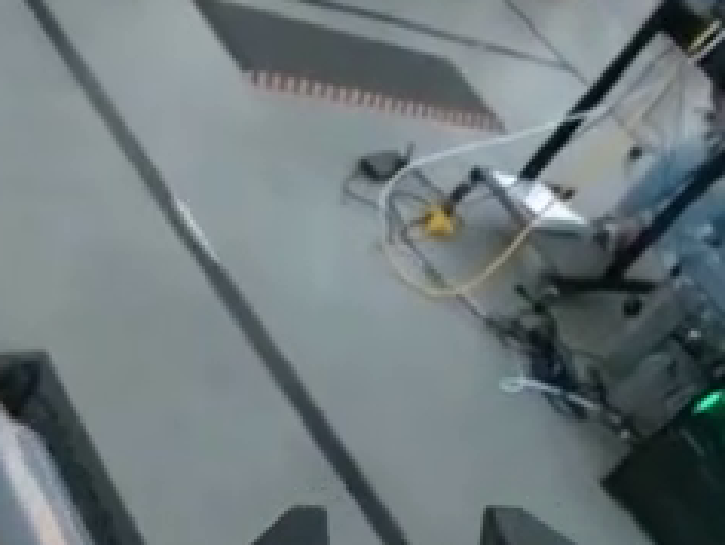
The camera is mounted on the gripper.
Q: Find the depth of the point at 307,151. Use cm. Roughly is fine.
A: Roughly 314 centimetres.
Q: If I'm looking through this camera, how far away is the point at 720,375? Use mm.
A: Roughly 2571 millimetres.
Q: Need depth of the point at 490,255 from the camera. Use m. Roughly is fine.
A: Roughly 3.28 metres.
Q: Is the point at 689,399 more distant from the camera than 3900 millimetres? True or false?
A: False.
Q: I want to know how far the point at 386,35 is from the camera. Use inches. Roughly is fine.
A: Roughly 168 inches.
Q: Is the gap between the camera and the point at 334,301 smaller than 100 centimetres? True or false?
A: False.
